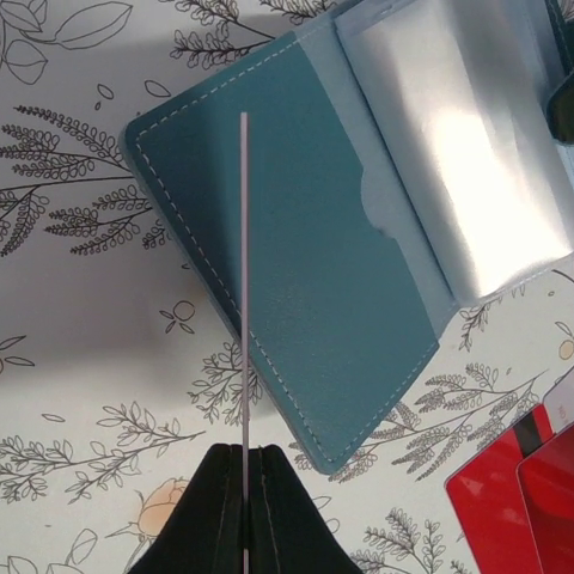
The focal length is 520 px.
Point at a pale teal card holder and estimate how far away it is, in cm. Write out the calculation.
Position in the image: (353, 305)
Edge pixels: (233, 65), (412, 382)
Size in pixels = √((412 − 233)² + (382 − 65)²) = 364 px
Physical size ≈ 10.4 cm
Depth = focal length × physical size ÷ size in pixels = 520 × 10.4 ÷ 364 = 14.9 cm
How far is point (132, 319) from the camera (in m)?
0.137
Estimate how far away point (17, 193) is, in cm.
12.3
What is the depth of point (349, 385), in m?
0.144
